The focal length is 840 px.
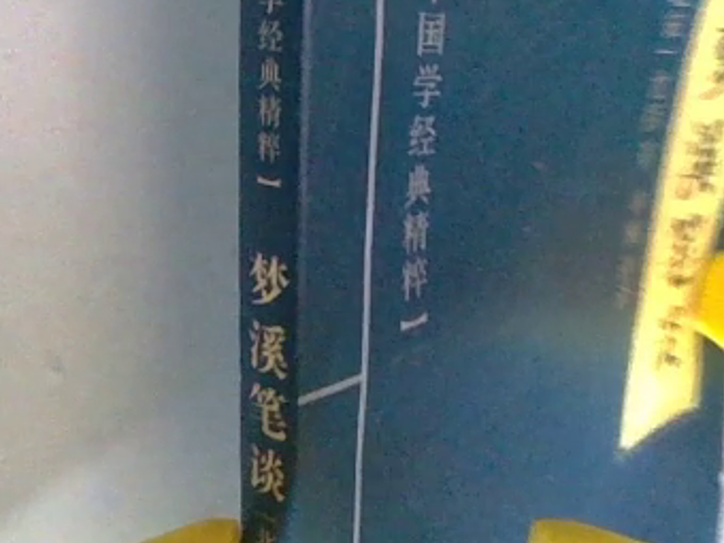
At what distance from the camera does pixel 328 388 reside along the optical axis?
0.091 m

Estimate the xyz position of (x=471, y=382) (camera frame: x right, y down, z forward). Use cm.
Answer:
(1.5, 1.5, 11.3)

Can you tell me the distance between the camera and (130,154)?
9.5cm

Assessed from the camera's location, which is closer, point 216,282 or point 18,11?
point 18,11

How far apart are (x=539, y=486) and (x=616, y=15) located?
73 mm

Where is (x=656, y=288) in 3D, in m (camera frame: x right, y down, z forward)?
(0.053, 0.003, 0.150)

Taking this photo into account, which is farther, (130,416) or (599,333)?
(599,333)

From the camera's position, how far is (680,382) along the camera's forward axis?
16.7cm

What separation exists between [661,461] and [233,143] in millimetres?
115

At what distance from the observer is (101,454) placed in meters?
0.104

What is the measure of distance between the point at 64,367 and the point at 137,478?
0.064 ft

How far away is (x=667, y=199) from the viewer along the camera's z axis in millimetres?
145

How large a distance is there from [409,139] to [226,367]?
0.040 m

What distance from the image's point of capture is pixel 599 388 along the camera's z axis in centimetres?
14.2

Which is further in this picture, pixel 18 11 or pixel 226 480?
pixel 226 480

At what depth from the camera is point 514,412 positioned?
123mm

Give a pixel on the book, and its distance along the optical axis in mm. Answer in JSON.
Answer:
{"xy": [546, 169], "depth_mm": 116}

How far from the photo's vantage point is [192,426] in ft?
0.365
